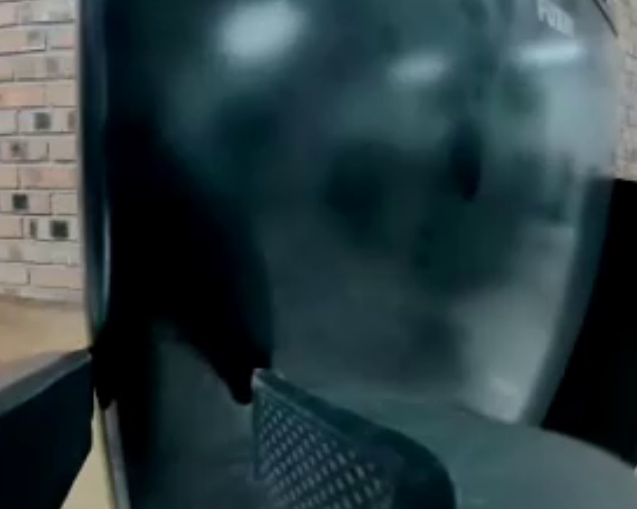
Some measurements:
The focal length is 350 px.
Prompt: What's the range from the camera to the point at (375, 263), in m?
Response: 0.114 metres

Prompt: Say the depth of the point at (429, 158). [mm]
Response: 114 millimetres

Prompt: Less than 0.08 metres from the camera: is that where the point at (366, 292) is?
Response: no

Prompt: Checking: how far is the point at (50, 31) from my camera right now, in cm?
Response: 49.1 centimetres

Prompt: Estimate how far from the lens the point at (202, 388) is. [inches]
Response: 3.9 inches

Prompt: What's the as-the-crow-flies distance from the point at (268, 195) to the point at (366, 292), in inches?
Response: 1.7 inches

